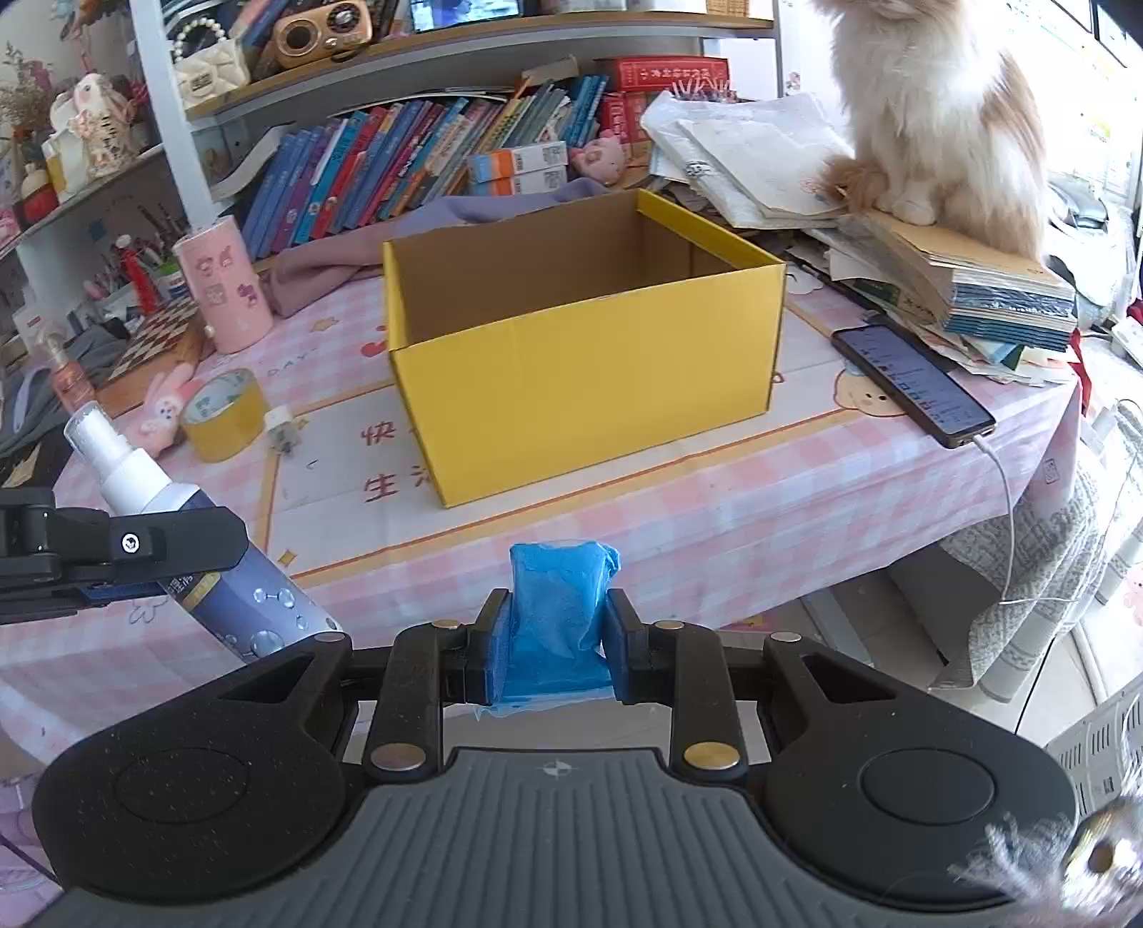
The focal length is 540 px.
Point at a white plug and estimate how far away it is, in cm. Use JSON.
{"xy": [279, 426], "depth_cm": 39.1}
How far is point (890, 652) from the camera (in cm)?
90.8
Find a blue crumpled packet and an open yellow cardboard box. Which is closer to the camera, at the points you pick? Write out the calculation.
Blue crumpled packet: pixel (561, 607), depth ≈ 13.0 cm
Open yellow cardboard box: pixel (586, 372), depth ≈ 29.8 cm
Comparison: 13.0 < 29.8
Closer: blue crumpled packet
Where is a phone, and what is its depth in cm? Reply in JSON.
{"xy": [911, 385], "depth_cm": 36.1}
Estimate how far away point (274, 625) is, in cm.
14.4
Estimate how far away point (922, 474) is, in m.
0.358
